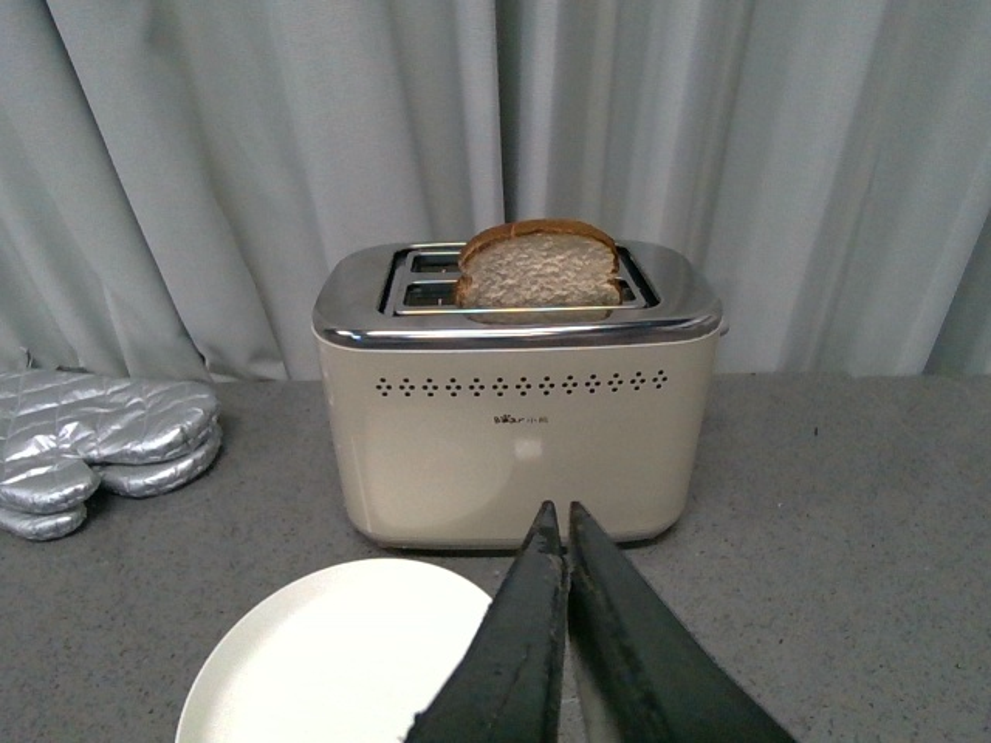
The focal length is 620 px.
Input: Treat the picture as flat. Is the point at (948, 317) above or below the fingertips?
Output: above
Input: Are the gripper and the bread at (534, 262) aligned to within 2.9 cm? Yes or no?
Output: no
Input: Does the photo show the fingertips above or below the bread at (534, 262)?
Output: below
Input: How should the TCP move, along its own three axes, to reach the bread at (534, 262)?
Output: 1.4 cm right, 5.7 cm down and 28.4 cm forward
